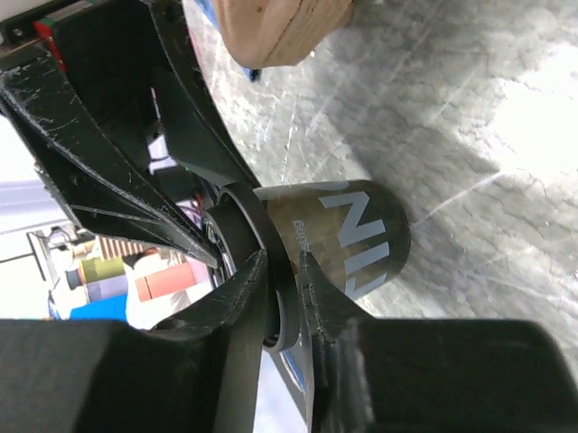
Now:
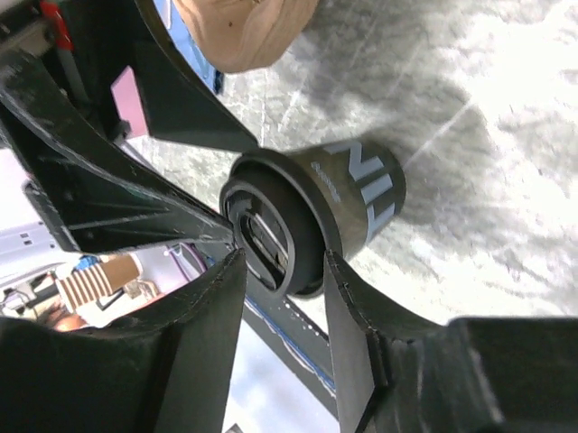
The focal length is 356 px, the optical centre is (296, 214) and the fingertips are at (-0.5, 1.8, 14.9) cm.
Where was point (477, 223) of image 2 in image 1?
[503, 305]
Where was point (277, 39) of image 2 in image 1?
[298, 36]
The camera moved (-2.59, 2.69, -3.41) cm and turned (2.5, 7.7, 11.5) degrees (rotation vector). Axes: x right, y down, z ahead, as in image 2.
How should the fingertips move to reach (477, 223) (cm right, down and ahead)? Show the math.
In image 1: (503, 305)
Lens distortion: small
With the camera's turn undone = (503, 305) rotated by (-2.5, -7.7, -11.5) degrees = (459, 279)
Shift in y = 279 - 223 = 56 px
Pixels from centre = 279 - 214 = 65 px
Depth = (focal length * move down - pixels from centre * move ahead) / shift = (356 * 2.69 - 65 * (-3.41)) / 56 = (957.64 - (-221.65)) / 56 = 1179.29 / 56 = 21.1 cm
Right of the camera = (x - centre x) * depth / focal length = (477 - 296) * 21.1 / 356 = 10.7 cm
Down from the camera = (y - centre y) * depth / focal length = (223 - 214) * 21.1 / 356 = 0.5 cm
Offset = (right, down, depth) - fingertips = (10.7, 0.5, 21.1) - (-0.5, 1.8, 14.9) = (11.2, -1.3, 6.2) cm
Would closing now pinch that exact spot? no
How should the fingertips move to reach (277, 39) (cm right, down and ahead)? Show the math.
In image 1: (298, 36)
Lens distortion: small
With the camera's turn undone = (298, 36) rotated by (-2.5, -7.7, -11.5) degrees = (217, 60)
Shift in x = 217 - 277 = -60 px
Pixels from centre = 217 - 296 = -79 px
Depth = (focal length * move right - pixels from centre * move ahead) / shift = (356 * (-2.59) - (-79) * (-3.41)) / (-60) = (-922.04 - 269.39) / (-60) = -1191.43 / (-60) = 19.9 cm
Right of the camera = (x - centre x) * depth / focal length = (277 - 296) * 19.9 / 356 = -1.1 cm
Down from the camera = (y - centre y) * depth / focal length = (39 - 214) * 19.9 / 356 = -9.8 cm
Offset = (right, down, depth) - fingertips = (-1.1, -9.8, 19.9) - (-0.5, 1.8, 14.9) = (-0.6, -11.6, 5.0) cm
Would closing now pinch that exact spot? no
